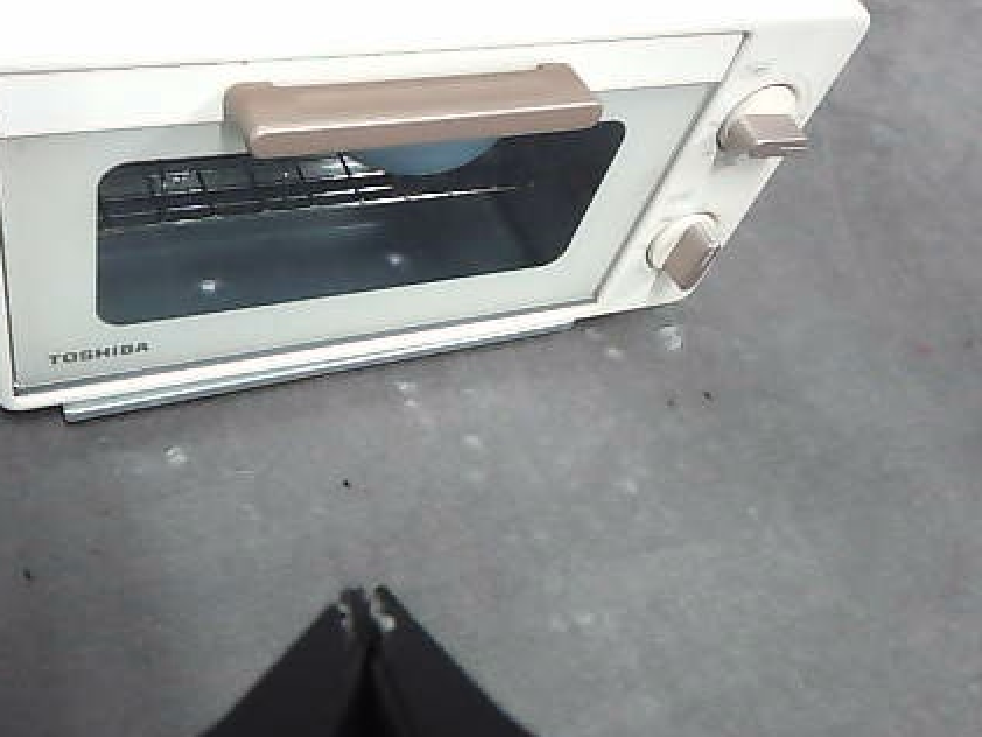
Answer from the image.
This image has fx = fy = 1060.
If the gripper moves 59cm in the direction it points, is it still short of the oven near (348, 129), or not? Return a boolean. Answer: False
